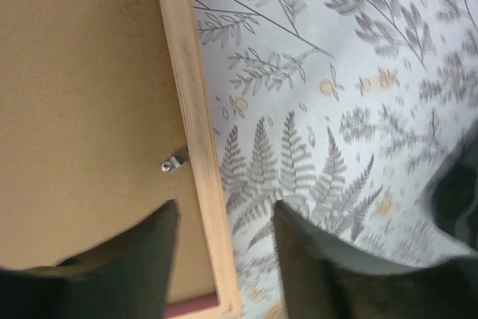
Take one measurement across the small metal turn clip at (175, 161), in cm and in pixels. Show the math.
Real size ≈ 2.0 cm
Opposite edges: (163, 171), (188, 151)
Size in the image = √((188 - 163)² + (171 - 151)²) = 32 px
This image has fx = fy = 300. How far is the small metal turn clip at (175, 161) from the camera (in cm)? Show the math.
Distance = focal length · real size / size in the image = 300 · 2.0 / 32 = 18.8 cm
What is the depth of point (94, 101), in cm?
16.3
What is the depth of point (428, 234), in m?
0.248
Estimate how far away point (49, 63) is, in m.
0.153
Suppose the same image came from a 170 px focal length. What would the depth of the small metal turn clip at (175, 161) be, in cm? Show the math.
Distance = focal length · real size / size in the image = 170 · 2.0 / 32 = 10.6 cm
